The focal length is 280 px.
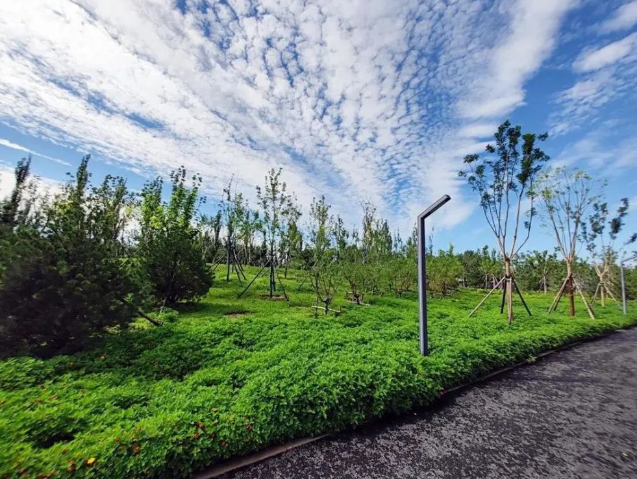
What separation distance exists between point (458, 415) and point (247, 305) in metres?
7.48

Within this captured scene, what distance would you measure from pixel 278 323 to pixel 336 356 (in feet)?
9.54

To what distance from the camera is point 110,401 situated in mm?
3195

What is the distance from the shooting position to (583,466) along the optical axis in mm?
2708

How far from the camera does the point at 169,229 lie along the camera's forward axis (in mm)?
9259

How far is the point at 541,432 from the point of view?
330cm

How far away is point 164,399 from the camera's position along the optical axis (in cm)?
331

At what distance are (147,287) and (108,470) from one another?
4215mm

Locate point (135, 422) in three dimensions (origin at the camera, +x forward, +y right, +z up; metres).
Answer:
(2.70, -1.79, -1.80)

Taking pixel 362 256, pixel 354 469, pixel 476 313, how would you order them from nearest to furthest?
pixel 354 469
pixel 476 313
pixel 362 256

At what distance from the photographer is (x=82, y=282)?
4.76 m

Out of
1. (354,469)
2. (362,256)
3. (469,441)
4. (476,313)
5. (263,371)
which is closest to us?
(354,469)

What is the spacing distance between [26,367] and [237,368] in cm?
276

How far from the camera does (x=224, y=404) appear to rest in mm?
3086

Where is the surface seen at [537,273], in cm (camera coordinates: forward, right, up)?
(2629, 2068, -328)

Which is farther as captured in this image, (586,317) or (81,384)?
(586,317)

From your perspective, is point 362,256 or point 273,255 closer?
point 273,255

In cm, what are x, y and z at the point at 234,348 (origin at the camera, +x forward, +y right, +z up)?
(528, -161, -210)

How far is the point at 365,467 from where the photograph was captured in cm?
265

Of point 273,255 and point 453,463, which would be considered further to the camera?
point 273,255

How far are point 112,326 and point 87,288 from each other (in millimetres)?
904

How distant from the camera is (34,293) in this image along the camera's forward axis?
4.52 metres

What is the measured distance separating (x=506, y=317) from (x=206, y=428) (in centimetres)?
1098
